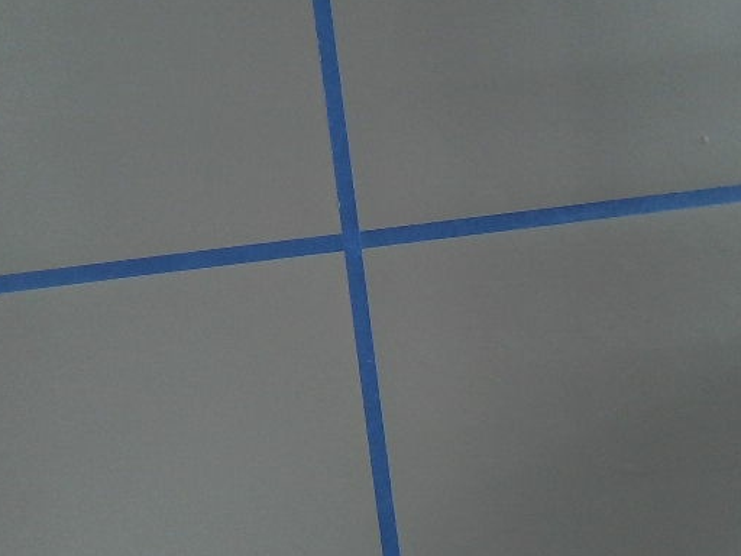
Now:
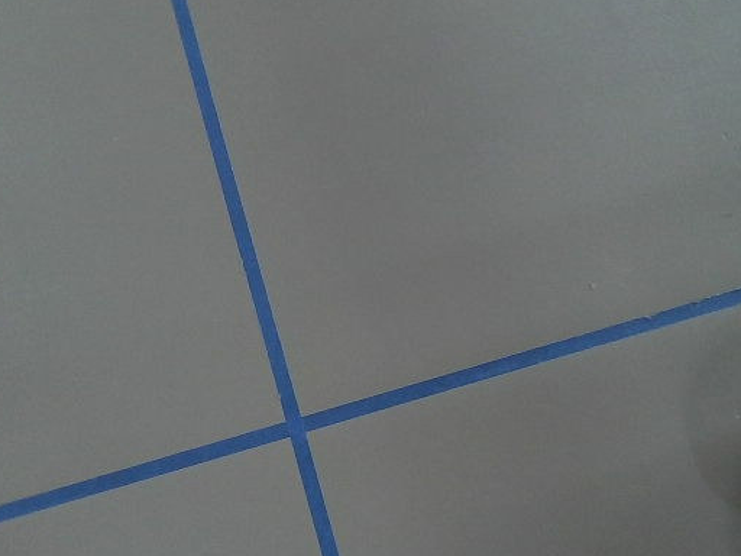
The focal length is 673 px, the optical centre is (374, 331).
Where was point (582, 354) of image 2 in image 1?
[678, 212]
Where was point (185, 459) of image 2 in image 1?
[227, 256]
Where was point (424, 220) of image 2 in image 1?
[533, 31]
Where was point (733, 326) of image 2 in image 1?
out of view
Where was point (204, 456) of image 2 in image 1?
[248, 256]
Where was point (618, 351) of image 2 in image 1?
[718, 216]
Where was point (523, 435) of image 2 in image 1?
[596, 289]
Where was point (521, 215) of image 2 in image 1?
[643, 44]
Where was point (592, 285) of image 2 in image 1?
[705, 138]
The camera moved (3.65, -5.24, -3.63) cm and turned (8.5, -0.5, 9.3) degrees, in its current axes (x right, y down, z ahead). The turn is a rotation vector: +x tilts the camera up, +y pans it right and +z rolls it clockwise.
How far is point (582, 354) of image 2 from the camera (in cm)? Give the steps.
Same point in image 1: (678, 212)
Lens distortion: small
Corrected for the turn = (678, 212) rotated by (-8.5, 0.5, -9.3) degrees = (664, 265)
Shift in y = 265 - 354 = -89 px
Pixels from centre = 265 - 331 = -66 px
Depth = (focal length · move down - pixels from centre · move ahead) / shift = (673 · (-5.24) - (-66) · (-3.63)) / (-89) = (-3526.52 - 239.58) / (-89) = -3766.1 / (-89) = 42.3 cm
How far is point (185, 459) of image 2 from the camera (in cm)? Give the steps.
Same point in image 1: (227, 256)
Lens distortion: small
Corrected for the turn = (227, 256) rotated by (-8.5, 0.5, -9.3) degrees = (231, 380)
Shift in y = 380 - 459 = -79 px
Pixels from centre = 380 - 331 = 49 px
Depth = (focal length · move down - pixels from centre · move ahead) / shift = (673 · (-5.24) - 49 · (-3.63)) / (-79) = (-3526.52 - (-177.87)) / (-79) = -3348.65 / (-79) = 42.4 cm
